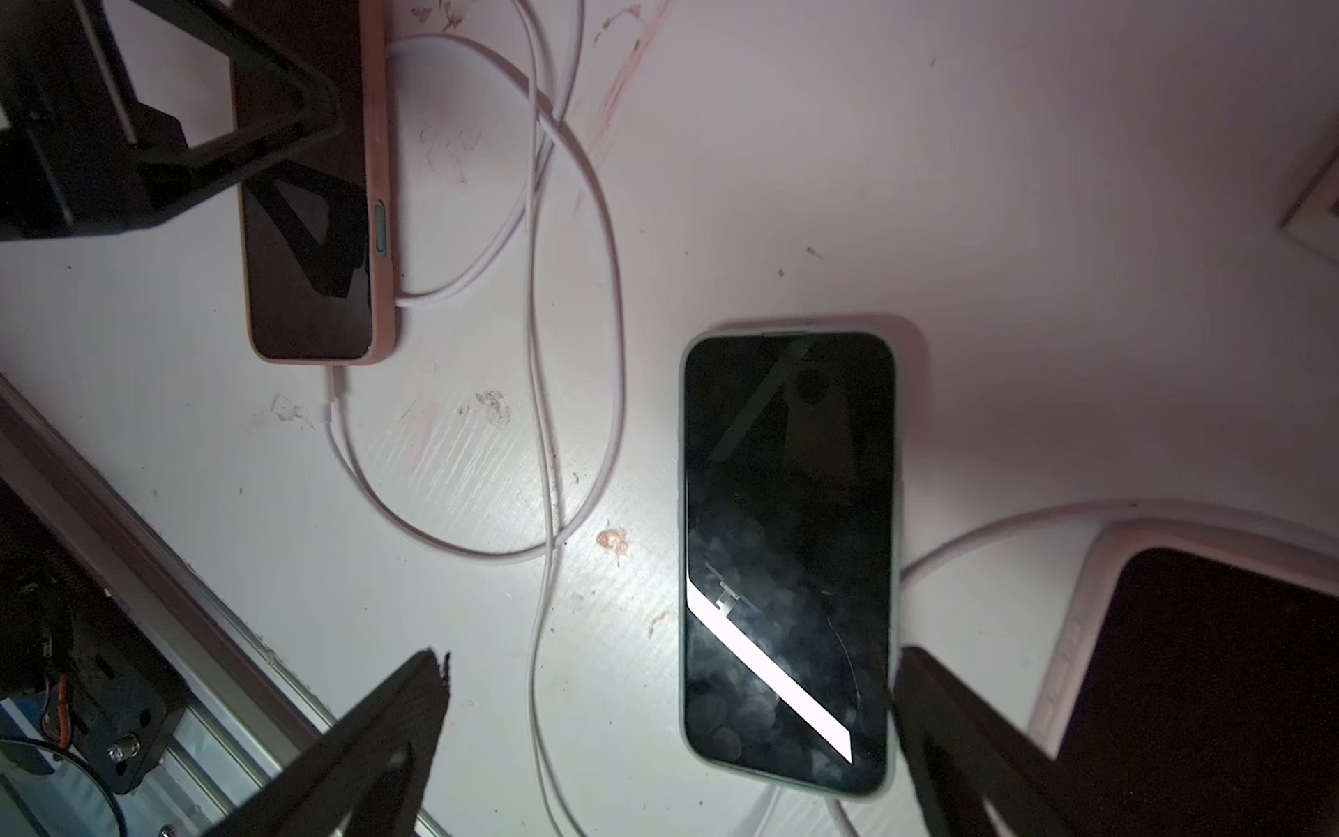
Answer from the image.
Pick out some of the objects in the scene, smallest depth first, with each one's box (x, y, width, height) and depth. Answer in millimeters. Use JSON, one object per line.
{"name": "smartphone", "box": [681, 331, 217, 465], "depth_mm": 160}
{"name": "white charging cable", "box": [396, 0, 188, 308], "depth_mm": 182}
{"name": "smartphone", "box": [232, 0, 163, 365], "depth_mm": 197}

